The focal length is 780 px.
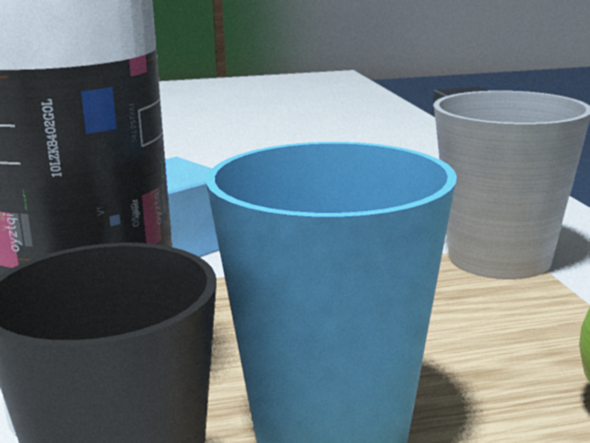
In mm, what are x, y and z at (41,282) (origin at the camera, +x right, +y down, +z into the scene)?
(-85, 21, 263)

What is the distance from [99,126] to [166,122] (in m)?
0.573

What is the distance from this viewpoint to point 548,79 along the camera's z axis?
16.074 feet

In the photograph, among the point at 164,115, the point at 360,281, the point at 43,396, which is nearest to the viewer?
the point at 43,396

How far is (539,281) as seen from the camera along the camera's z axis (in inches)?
17.63

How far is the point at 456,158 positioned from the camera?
434 millimetres

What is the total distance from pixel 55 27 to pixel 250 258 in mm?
98

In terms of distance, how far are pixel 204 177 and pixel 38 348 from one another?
28.4cm

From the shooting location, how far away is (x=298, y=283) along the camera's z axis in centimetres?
25.3

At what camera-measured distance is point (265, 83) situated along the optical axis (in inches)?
40.56

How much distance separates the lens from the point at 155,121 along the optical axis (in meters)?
0.294

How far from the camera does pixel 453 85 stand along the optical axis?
4794mm

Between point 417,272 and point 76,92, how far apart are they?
0.129m

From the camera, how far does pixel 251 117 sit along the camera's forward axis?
848 mm

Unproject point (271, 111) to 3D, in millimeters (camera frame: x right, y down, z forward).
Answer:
(-26, -123, 875)

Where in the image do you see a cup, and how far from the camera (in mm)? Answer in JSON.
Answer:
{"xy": [331, 282], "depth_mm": 251}

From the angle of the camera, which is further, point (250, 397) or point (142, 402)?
point (250, 397)

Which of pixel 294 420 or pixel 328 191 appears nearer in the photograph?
pixel 294 420
